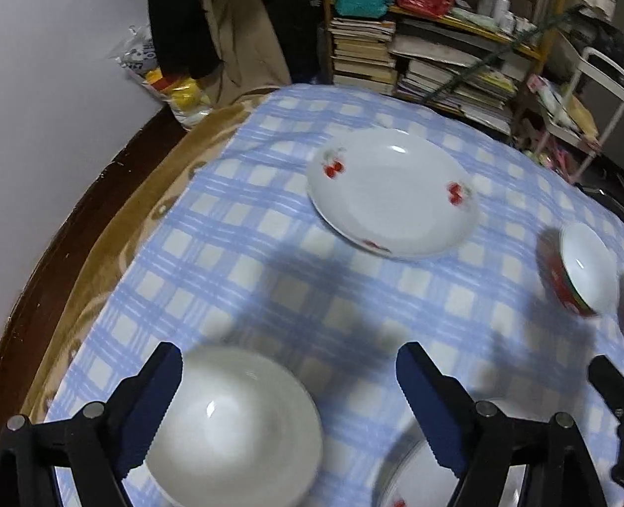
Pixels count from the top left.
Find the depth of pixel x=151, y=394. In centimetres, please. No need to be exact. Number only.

8

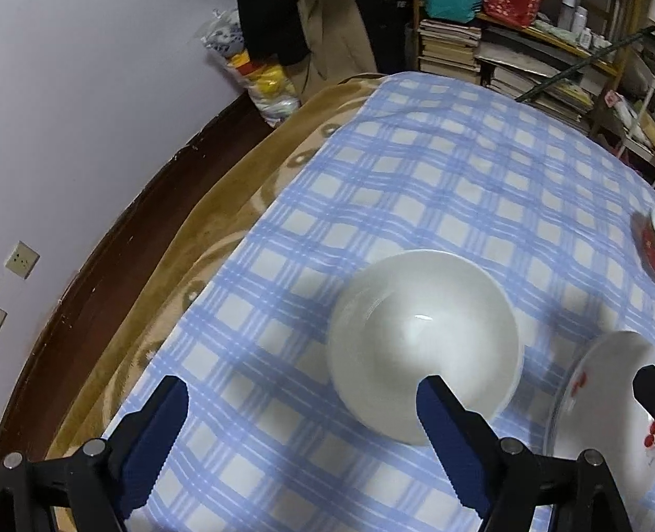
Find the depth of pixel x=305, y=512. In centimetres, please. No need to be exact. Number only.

20

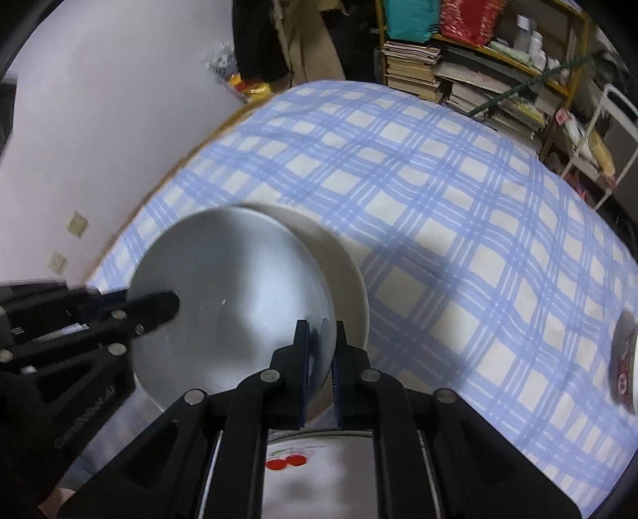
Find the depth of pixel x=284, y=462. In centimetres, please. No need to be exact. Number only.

12

